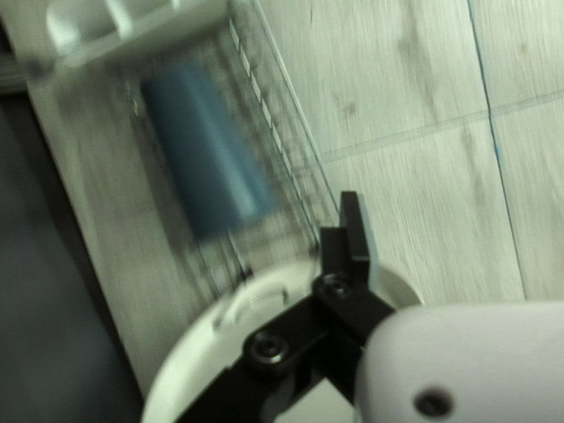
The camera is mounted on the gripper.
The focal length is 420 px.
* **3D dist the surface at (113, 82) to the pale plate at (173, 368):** 30.3 centimetres
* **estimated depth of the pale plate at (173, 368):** 40.3 centimetres
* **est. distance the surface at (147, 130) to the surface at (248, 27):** 15.4 centimetres
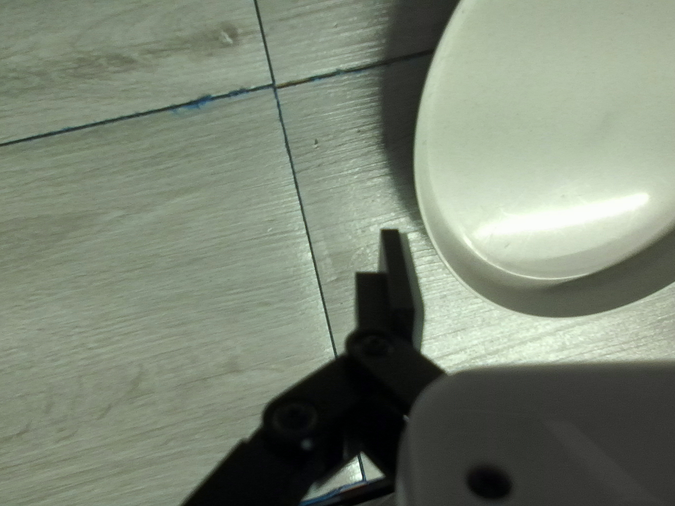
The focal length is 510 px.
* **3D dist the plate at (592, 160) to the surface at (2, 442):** 39.3 centimetres
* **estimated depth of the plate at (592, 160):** 30.3 centimetres
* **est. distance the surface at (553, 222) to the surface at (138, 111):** 24.9 centimetres
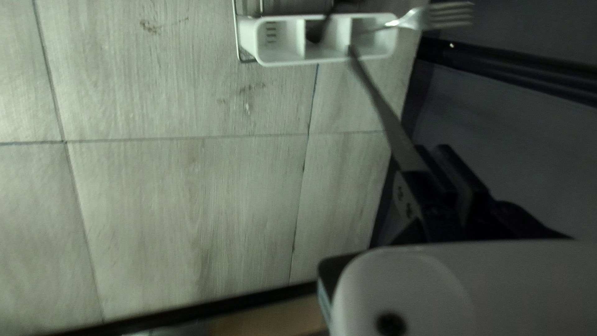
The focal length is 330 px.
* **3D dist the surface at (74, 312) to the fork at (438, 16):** 61.5 centimetres
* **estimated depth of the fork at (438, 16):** 33.2 centimetres
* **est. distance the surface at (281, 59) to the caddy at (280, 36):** 2.9 centimetres
